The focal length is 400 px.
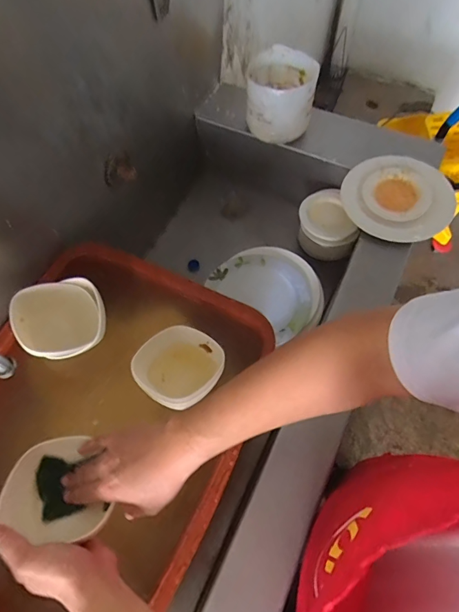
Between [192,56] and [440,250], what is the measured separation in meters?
1.312

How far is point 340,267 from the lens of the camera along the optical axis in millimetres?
1028

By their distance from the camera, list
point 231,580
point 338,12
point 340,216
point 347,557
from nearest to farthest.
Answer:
point 347,557 → point 231,580 → point 340,216 → point 338,12

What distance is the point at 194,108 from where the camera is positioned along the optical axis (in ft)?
3.367

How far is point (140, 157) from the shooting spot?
971 millimetres

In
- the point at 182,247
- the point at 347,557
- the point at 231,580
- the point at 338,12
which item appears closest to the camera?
the point at 347,557

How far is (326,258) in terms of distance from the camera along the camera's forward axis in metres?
1.031

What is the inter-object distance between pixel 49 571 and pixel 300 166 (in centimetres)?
95.0

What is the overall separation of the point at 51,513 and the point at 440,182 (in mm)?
959

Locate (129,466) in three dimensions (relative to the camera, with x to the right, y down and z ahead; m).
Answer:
(-0.114, 0.184, 0.457)

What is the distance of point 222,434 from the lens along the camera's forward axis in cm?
42.2

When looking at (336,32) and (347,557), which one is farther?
(336,32)

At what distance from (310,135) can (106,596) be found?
994mm

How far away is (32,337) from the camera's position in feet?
2.252

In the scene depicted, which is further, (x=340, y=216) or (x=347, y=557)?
(x=340, y=216)

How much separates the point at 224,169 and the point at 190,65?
0.894ft

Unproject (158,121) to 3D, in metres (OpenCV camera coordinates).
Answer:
(-0.171, -0.441, 0.958)

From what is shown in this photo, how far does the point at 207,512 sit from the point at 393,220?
26.97 inches

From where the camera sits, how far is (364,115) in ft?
7.853

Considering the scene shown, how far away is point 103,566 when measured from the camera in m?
0.434

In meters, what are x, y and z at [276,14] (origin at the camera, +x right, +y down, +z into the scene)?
(0.143, -0.881, 1.209)

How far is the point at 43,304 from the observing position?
685mm

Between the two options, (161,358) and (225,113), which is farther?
(225,113)
